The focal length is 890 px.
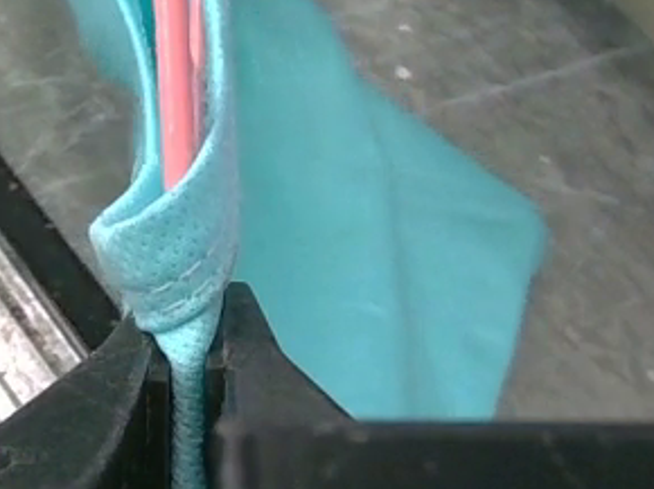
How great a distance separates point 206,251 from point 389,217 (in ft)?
1.280

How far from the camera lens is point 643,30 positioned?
0.540 metres

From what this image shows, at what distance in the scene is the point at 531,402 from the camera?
51.6cm

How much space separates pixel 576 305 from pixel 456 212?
85 mm

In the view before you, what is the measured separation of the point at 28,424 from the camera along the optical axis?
8.6cm

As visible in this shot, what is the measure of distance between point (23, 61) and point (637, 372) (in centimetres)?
41.2

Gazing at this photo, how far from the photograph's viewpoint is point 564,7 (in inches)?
21.48

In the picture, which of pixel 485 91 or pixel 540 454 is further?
pixel 485 91

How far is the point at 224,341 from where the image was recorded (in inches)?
4.58

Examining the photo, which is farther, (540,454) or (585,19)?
(585,19)

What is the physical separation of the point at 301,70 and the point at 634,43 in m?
0.201

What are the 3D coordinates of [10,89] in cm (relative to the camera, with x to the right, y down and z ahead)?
(-20.2, -9.9, 54.5)

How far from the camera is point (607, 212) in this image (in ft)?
1.735

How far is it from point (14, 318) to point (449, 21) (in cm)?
32.2

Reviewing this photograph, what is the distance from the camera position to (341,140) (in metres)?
0.508

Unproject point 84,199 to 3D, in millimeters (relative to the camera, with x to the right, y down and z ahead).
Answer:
(-150, -28, 534)

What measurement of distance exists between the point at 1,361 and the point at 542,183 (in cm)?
33.8

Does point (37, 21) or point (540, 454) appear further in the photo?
point (37, 21)

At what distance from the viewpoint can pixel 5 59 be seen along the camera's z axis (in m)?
0.547

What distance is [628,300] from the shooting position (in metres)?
0.522

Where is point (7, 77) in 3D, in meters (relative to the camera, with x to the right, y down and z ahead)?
(-0.205, -0.107, 0.546)
